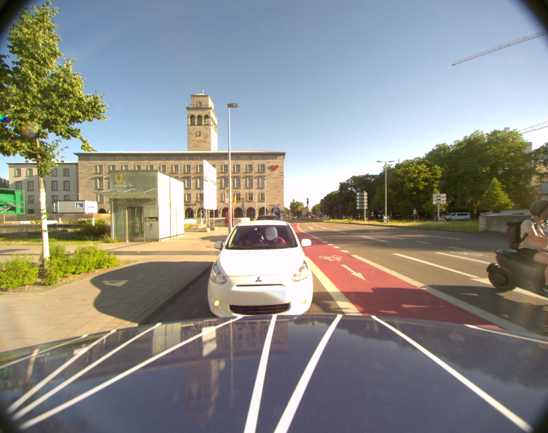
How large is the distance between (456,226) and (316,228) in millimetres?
12534

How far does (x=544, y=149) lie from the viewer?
48799 mm

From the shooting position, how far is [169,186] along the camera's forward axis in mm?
12649

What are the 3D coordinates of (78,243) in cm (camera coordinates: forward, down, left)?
(1149, 145, 1176)

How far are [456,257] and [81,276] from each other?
11772 mm

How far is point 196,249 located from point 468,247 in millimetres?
12560

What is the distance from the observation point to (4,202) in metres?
45.0

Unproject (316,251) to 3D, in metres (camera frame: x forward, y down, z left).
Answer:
(8.70, 1.50, -1.88)

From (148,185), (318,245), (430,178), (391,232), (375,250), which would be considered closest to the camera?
(375,250)

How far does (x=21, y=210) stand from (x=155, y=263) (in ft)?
237

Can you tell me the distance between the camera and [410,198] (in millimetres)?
57659

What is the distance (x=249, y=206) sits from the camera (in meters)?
56.0

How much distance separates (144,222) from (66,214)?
49930 mm

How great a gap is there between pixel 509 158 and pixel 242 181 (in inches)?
2843

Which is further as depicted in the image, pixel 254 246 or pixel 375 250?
pixel 375 250

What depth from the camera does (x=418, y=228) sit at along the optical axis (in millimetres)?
17444

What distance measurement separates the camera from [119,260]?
23.5 ft

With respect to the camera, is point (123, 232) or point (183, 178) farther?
point (183, 178)

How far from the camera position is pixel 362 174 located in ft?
241

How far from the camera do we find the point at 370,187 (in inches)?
2987

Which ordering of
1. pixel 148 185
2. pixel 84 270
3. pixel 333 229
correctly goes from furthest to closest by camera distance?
pixel 333 229 > pixel 148 185 > pixel 84 270

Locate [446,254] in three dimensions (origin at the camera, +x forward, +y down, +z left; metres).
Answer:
(7.55, 1.38, -6.71)

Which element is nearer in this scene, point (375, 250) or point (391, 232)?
point (375, 250)
